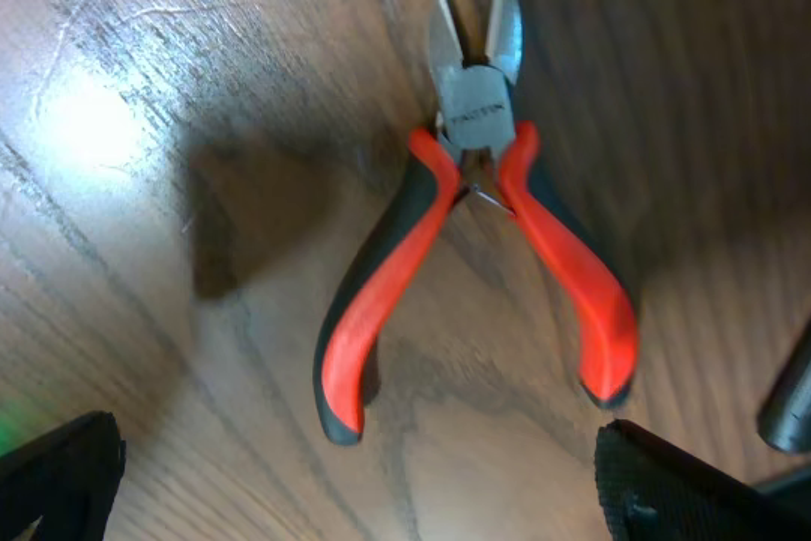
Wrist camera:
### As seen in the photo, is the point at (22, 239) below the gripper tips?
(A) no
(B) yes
(A)

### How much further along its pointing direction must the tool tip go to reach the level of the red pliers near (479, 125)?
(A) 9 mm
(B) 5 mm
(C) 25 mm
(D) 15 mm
(C)

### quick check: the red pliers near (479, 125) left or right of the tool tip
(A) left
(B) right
(B)

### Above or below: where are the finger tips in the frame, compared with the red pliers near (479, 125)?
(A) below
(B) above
(A)

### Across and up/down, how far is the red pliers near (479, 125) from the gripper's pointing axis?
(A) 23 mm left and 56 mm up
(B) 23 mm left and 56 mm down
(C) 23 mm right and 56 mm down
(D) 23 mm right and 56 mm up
(D)

